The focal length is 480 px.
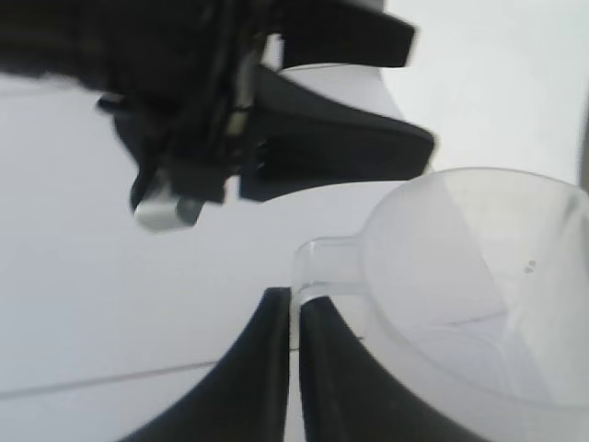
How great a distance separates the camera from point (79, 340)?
0.397m

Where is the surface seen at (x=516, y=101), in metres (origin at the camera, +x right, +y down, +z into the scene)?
(0.193, -0.096, 0.427)

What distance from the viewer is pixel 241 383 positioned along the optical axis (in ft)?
0.253

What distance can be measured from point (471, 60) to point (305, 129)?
39.7cm

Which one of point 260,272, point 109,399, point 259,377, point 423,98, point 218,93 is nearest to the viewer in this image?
point 259,377

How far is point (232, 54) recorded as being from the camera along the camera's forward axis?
0.490 ft

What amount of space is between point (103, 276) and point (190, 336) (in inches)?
4.31

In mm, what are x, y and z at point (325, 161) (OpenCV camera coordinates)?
(9, -18, 178)

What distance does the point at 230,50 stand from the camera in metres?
0.148

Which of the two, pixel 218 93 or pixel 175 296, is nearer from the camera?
pixel 218 93

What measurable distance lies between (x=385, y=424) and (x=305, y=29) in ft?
0.897

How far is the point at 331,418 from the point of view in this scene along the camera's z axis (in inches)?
2.61

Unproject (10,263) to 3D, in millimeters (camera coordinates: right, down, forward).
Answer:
(-270, 51, 447)

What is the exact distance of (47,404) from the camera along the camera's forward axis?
36.6cm

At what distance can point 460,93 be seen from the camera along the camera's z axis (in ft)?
1.739

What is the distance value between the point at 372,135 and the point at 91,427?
316 millimetres

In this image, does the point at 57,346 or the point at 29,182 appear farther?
the point at 29,182

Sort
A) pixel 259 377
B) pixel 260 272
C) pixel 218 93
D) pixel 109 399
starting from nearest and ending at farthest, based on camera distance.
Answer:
pixel 259 377 < pixel 218 93 < pixel 109 399 < pixel 260 272

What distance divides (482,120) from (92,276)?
41.1 cm

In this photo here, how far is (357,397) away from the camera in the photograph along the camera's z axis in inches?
2.86

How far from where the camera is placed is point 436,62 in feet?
1.928

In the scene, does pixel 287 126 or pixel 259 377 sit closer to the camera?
pixel 259 377

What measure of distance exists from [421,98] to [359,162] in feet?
1.636
